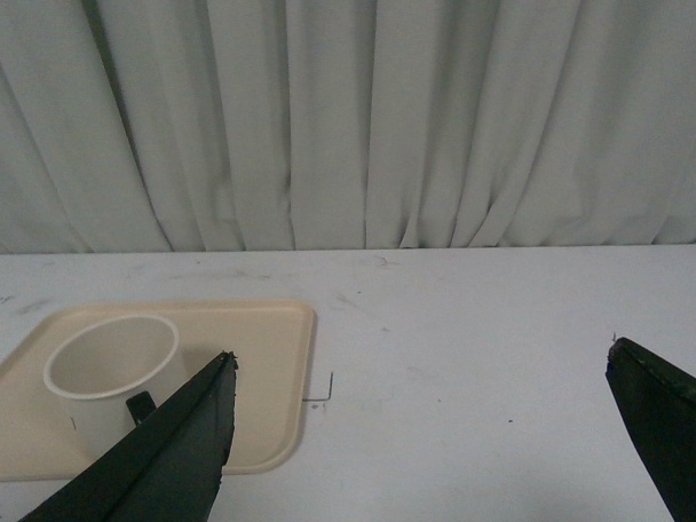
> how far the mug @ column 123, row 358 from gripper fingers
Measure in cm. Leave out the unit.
38.6
